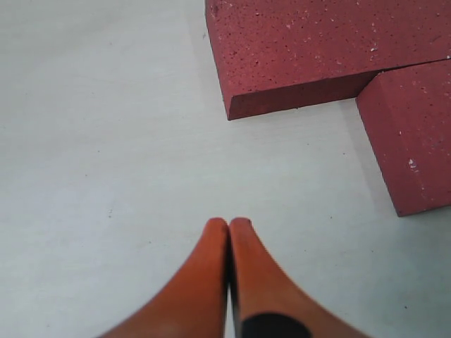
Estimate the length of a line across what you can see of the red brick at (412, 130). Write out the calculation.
True size ~ 12.3 cm
Endpoints: (401, 69), (427, 210)
Size in pixels = sqrt((427 - 401)**2 + (210 - 69)**2) = 143 px
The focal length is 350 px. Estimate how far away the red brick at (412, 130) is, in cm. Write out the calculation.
Depth = focal length * true size / size in pixels = 350 * 12.3 / 143 = 30.1 cm
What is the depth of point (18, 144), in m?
0.317
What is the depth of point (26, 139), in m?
0.319
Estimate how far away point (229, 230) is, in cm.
10.5
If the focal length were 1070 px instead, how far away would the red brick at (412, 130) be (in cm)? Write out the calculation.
Depth = focal length * true size / size in pixels = 1070 * 12.3 / 143 = 92.0 cm
